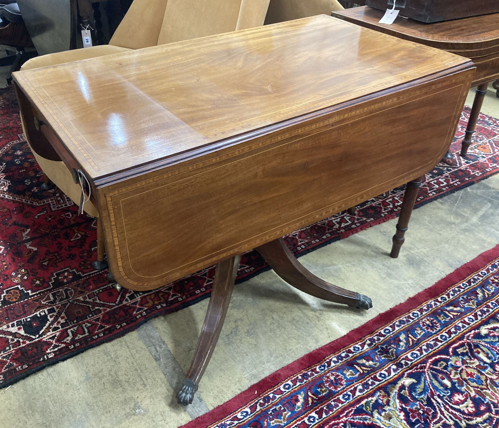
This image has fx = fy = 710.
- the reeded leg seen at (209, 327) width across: 0.2 feet
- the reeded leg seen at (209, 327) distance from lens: 7.3 feet
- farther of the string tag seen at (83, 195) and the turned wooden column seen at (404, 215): the turned wooden column
